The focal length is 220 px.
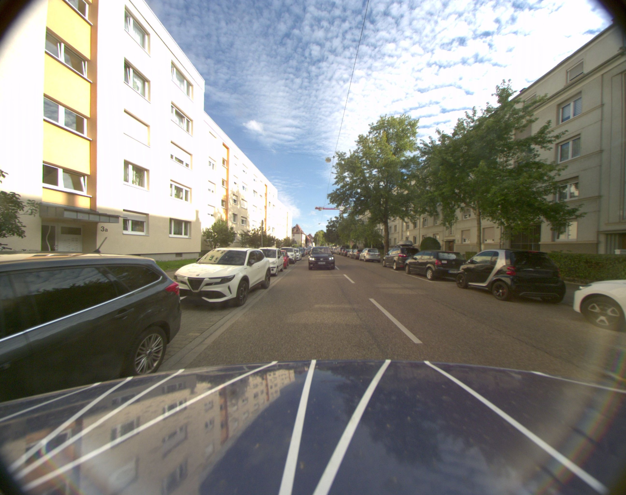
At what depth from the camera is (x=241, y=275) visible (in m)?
5.98

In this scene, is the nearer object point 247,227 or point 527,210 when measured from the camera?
point 527,210

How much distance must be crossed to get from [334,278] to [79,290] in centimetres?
993

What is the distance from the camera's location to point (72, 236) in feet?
35.7

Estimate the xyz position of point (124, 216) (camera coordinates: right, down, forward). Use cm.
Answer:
(-1072, -191, 1246)

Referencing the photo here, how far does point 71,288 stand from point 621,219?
80.0ft

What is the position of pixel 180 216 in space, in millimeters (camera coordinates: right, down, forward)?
(-10165, -2539, 16709)

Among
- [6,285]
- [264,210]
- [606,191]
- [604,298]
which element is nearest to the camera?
[6,285]

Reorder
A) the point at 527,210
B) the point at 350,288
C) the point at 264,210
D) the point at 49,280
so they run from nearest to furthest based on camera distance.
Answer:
the point at 49,280, the point at 350,288, the point at 527,210, the point at 264,210

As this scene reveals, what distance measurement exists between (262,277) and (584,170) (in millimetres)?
22880

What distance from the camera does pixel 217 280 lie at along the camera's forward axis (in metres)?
5.31

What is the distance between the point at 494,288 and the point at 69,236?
18.1m

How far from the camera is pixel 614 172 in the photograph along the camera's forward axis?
1390 centimetres

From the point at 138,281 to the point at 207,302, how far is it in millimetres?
2643

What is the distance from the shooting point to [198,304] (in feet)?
16.9

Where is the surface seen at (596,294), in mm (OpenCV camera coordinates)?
(5579, 886, 4348)

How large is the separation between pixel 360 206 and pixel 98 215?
26.0 meters

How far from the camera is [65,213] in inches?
338

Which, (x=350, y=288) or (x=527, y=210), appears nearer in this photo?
(x=350, y=288)

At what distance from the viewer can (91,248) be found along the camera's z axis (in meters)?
10.8

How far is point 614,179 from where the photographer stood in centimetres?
1392

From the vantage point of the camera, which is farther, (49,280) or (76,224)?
(76,224)

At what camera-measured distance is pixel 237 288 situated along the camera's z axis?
556cm
